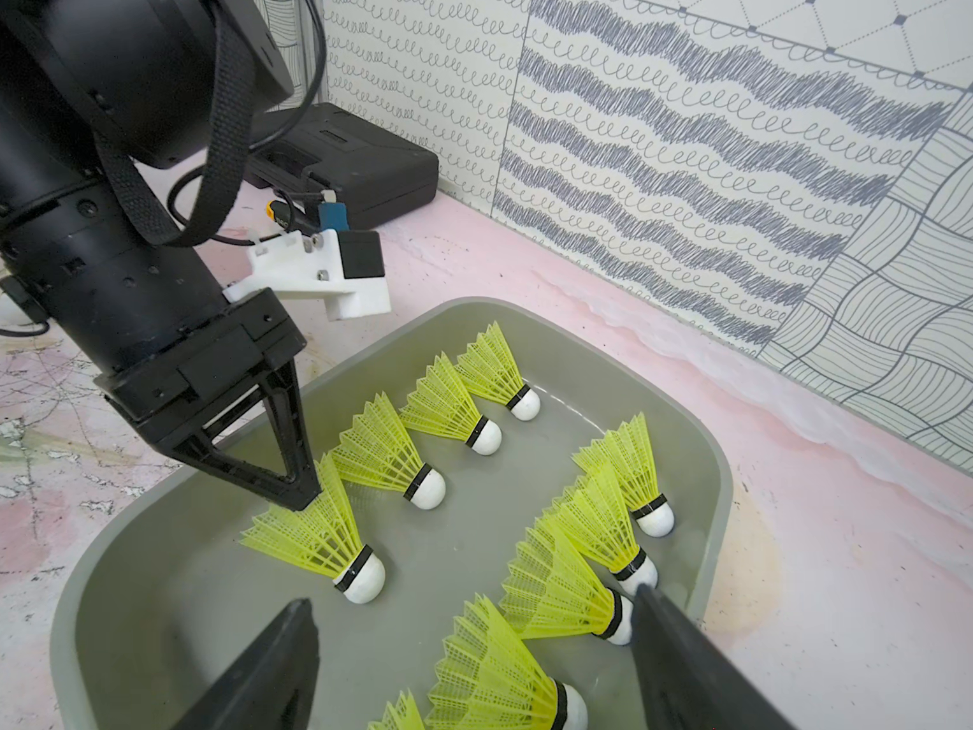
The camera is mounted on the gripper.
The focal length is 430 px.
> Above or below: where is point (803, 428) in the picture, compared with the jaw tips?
above
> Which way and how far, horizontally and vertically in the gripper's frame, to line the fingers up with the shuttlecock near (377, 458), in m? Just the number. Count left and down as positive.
(0.064, 0.084)
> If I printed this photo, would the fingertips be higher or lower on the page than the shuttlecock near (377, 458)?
lower
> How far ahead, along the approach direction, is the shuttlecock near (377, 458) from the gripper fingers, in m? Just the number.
0.167
